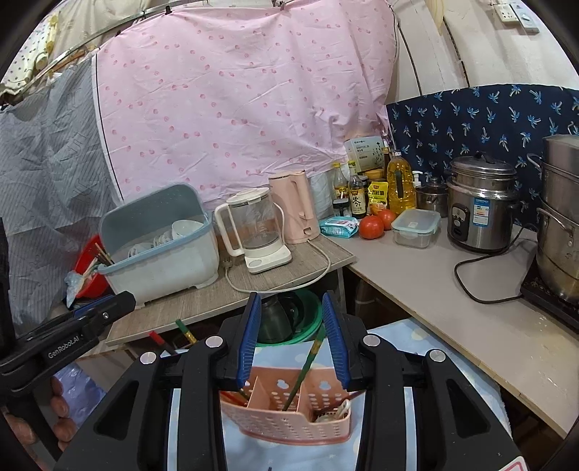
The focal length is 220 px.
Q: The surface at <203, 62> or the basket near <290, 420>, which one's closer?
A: The basket near <290, 420>.
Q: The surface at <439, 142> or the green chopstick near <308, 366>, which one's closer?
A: The green chopstick near <308, 366>.
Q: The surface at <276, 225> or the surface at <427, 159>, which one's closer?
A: The surface at <276, 225>.
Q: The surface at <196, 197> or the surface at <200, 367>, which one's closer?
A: The surface at <200, 367>.
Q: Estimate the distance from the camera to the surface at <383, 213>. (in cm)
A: 78.1 cm.
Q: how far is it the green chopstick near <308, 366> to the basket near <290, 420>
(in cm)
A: 7.4 cm.
